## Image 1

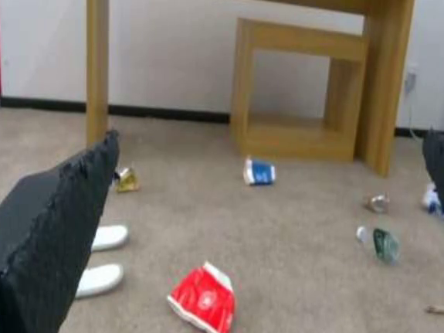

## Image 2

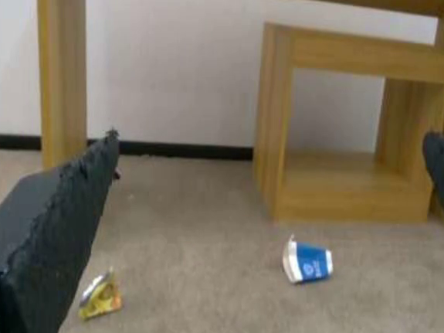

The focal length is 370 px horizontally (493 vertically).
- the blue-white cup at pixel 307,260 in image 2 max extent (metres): 0.13
